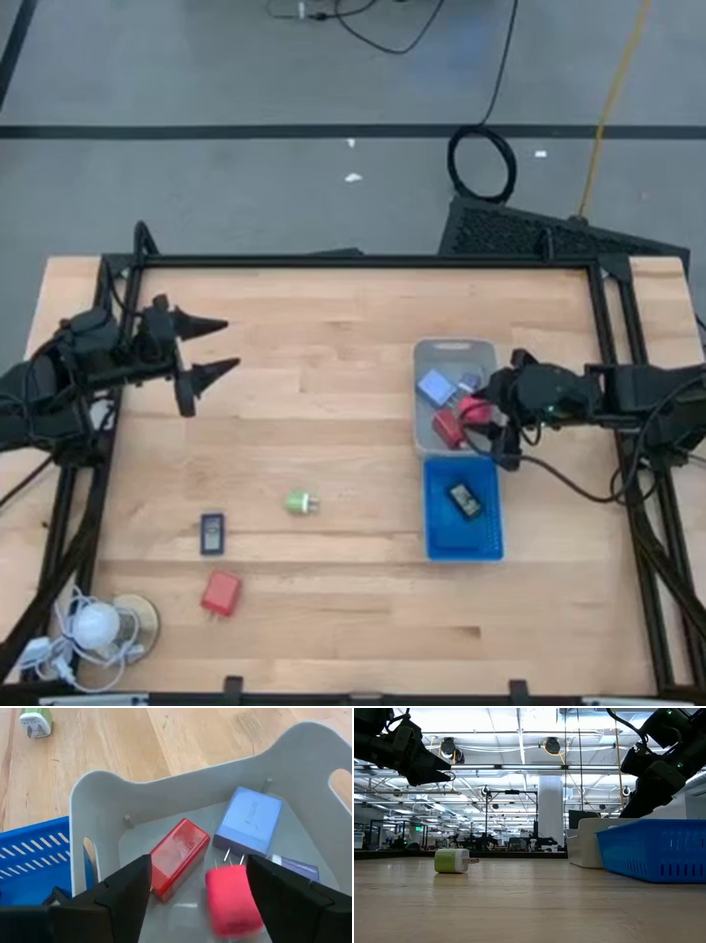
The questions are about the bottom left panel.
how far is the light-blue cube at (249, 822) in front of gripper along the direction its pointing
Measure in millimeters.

~73 mm.

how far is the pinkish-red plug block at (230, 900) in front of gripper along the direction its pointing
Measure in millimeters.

~18 mm.

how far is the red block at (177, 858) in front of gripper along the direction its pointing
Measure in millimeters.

~35 mm.

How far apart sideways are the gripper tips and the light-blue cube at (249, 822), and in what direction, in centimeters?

Right by 5.0 cm.

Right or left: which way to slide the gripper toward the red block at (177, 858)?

Left.

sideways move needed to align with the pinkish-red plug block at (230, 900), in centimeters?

Right by 2.4 cm.

